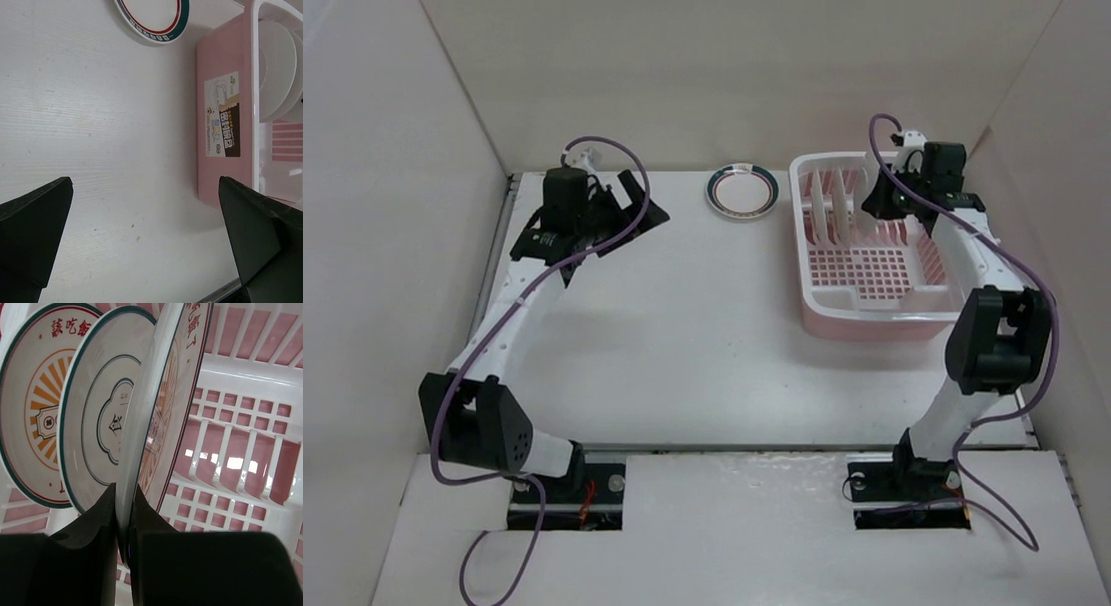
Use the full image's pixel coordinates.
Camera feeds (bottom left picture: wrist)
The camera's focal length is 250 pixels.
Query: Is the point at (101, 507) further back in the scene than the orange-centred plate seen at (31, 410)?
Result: No
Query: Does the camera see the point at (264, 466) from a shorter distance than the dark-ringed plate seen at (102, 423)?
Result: No
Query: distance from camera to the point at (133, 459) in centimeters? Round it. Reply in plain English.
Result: Maybe 10 cm.
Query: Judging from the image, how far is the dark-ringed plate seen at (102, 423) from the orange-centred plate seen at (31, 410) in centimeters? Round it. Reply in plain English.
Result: The distance is about 5 cm.
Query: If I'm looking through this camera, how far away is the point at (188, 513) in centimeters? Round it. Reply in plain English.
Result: Roughly 29 cm from the viewpoint.
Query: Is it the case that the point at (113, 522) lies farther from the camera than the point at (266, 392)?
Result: No
